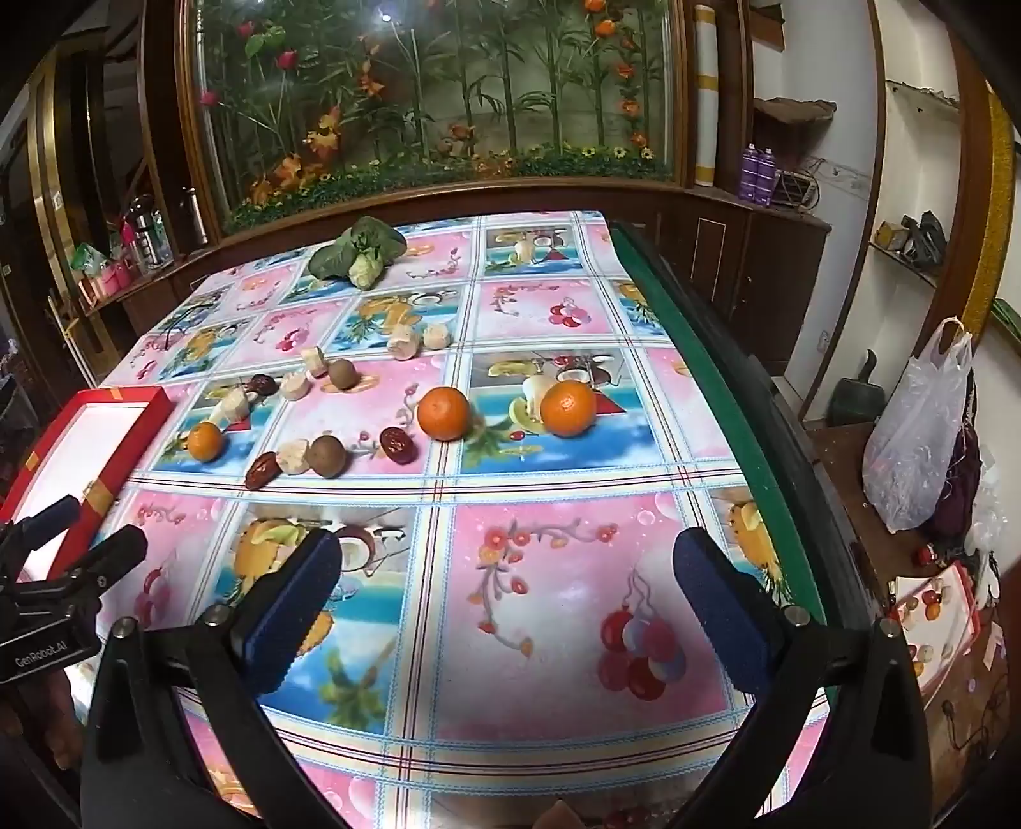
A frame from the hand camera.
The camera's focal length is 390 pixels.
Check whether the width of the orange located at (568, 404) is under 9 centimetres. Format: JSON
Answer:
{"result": true}
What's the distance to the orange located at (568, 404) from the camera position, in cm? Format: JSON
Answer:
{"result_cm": 23.1}
